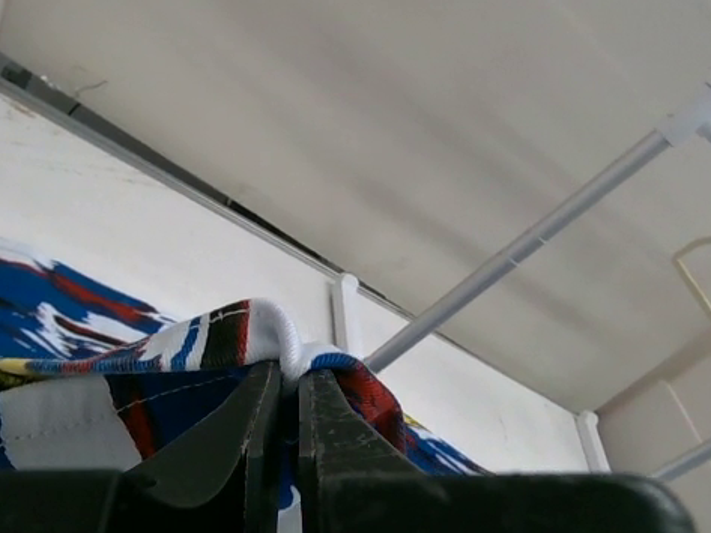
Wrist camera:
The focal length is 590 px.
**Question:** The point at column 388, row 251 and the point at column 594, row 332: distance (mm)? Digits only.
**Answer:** 393

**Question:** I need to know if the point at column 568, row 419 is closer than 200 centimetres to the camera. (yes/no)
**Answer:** yes

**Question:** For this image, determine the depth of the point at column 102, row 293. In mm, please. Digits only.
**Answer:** 567

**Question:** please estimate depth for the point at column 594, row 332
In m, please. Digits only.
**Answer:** 1.011

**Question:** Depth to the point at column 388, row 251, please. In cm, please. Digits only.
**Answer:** 89.9

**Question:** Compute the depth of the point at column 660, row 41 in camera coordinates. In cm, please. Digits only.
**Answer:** 73.4

